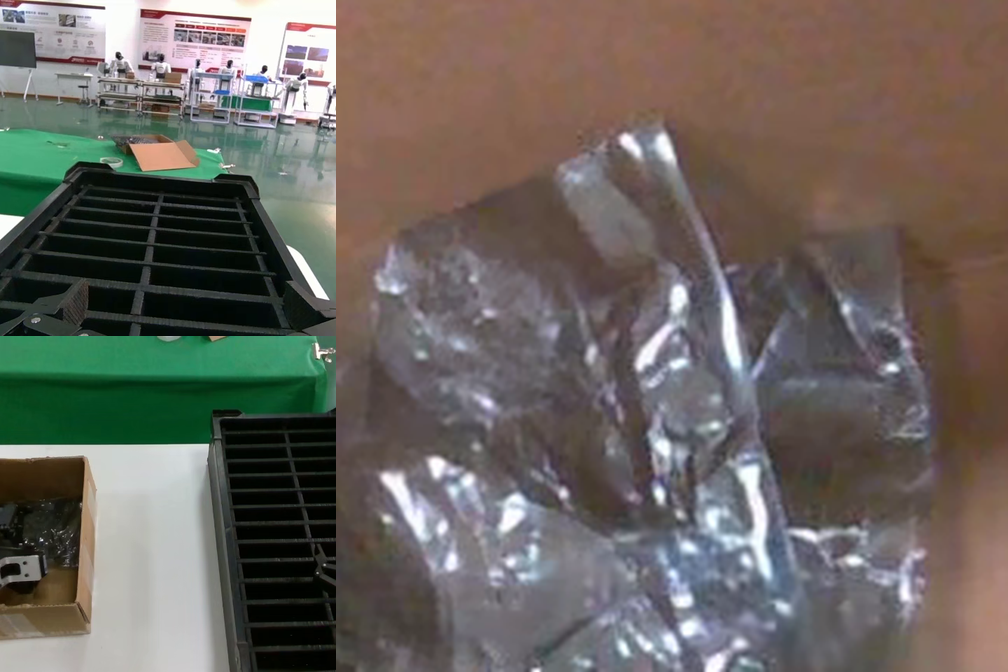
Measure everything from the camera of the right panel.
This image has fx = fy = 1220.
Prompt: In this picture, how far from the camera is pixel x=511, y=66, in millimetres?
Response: 141

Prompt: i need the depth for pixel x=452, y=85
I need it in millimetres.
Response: 145

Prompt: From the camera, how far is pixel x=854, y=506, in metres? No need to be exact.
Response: 0.19

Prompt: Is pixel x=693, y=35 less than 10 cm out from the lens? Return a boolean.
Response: False

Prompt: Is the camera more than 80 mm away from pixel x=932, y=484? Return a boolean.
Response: True

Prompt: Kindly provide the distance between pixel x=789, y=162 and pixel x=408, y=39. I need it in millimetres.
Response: 55

